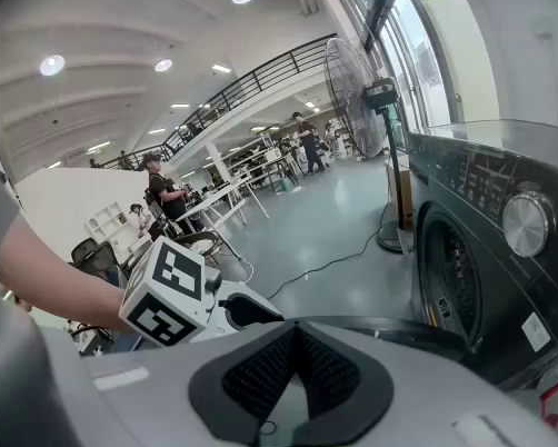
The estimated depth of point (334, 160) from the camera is 429.2 cm.
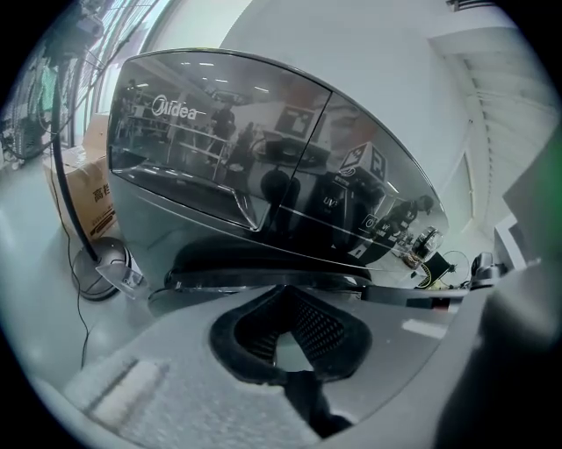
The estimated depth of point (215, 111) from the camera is 6.4 cm.
